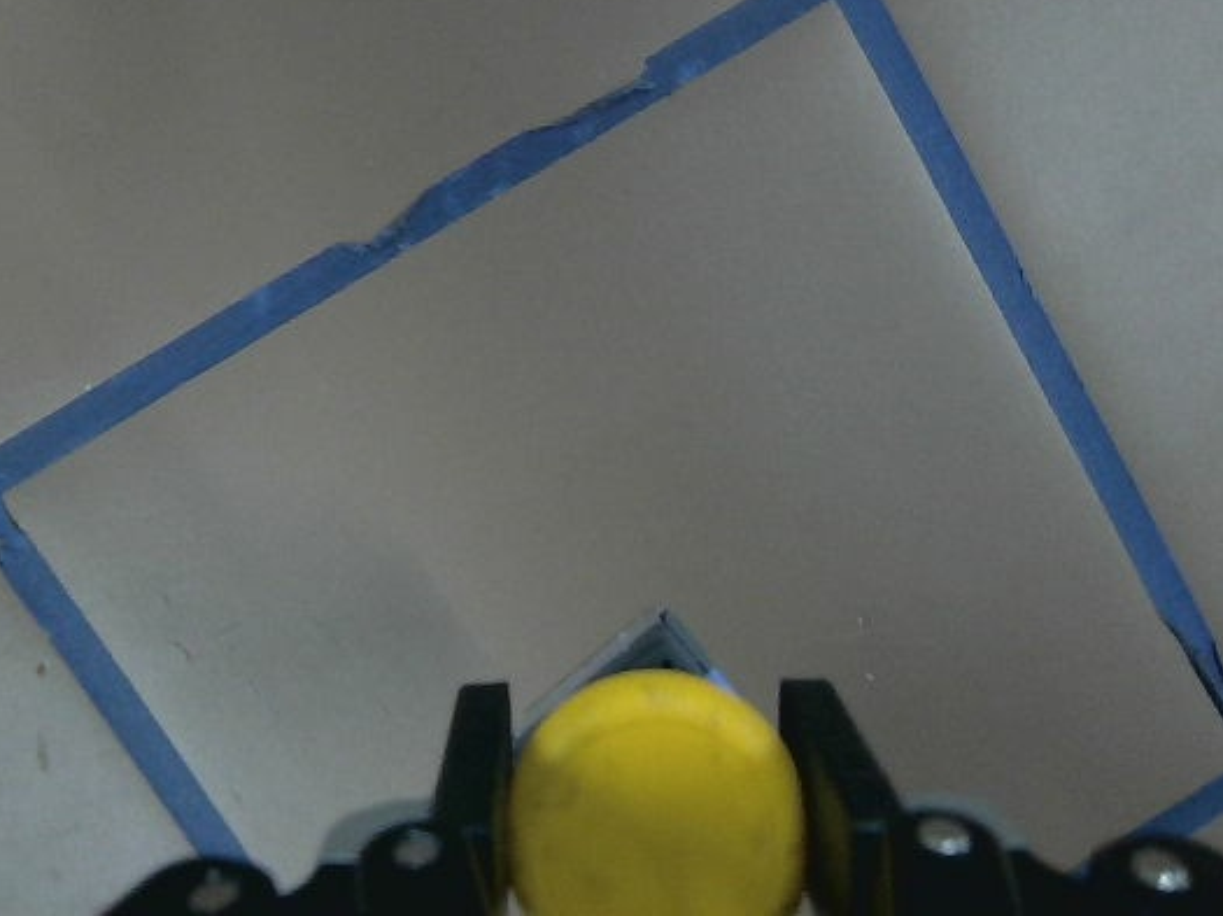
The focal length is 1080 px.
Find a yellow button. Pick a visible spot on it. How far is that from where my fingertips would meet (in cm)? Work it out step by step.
Where the fingertips would meet: at (643, 747), depth ≈ 16.0 cm
Yellow button: at (655, 786), depth ≈ 13.5 cm
Forward = object depth − fingertip depth = 13.5 − 16.0 = -2.5 cm
Right of the fingertips ≈ 0.0 cm
Down from the fingertips ≈ -0.4 cm
Total distance = √(forward² + right² + down²) = √((-2.5)² + 0.0² + (-0.4)²) = 2.5 cm
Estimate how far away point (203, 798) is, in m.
0.266
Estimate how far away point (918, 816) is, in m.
0.115
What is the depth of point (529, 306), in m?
0.258
